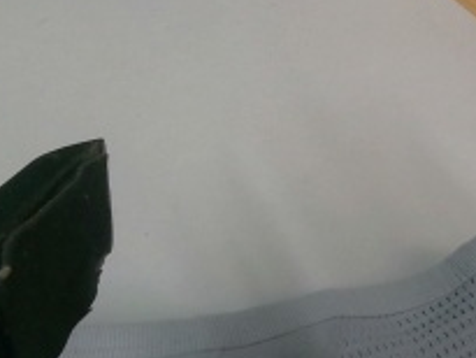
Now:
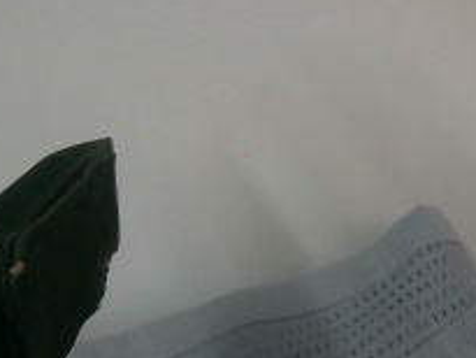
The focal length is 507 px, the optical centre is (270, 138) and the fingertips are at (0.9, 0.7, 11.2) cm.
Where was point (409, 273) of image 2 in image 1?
[471, 290]
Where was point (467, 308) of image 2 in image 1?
out of view
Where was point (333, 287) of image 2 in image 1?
[400, 297]
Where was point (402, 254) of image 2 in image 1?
[464, 273]
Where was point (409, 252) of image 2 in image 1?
[471, 272]
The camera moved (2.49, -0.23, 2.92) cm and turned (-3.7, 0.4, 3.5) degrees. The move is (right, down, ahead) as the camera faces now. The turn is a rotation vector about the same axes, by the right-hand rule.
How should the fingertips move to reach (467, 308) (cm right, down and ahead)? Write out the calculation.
Match in image 1: out of view, so can't triangulate
Depth ~ 13.3 cm
Right of the camera = (x - centre x) * depth / focal length = (467 - 270) * 13.3 / 507 = 5.2 cm
Down from the camera = (y - centre y) * depth / focal length = (308 - 138) * 13.3 / 507 = 4.5 cm
Offset = (right, down, depth) - fingertips = (5.2, 4.5, 13.3) - (0.9, 0.7, 11.2) = (4.3, 3.8, 2.1) cm
If I closed now, would that point be between the fingertips? no
